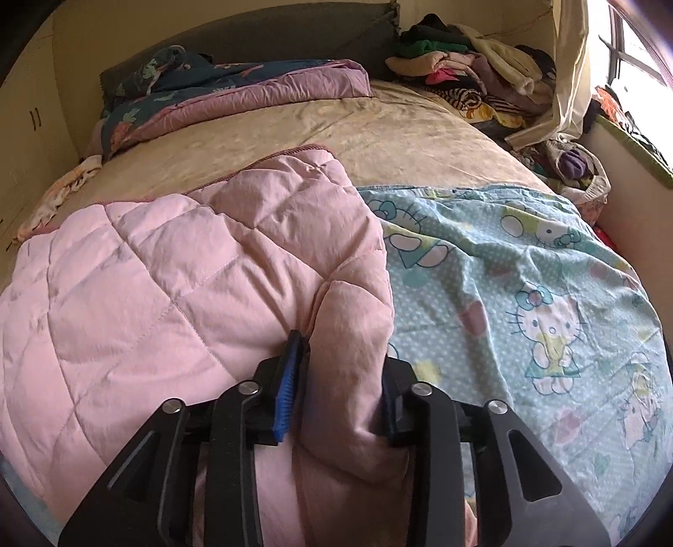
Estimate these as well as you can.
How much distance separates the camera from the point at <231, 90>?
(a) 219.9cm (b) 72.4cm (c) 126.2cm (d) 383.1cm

b

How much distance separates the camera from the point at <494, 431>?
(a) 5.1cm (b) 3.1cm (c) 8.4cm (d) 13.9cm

a

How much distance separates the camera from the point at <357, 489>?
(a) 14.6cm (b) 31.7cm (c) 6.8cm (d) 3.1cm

c

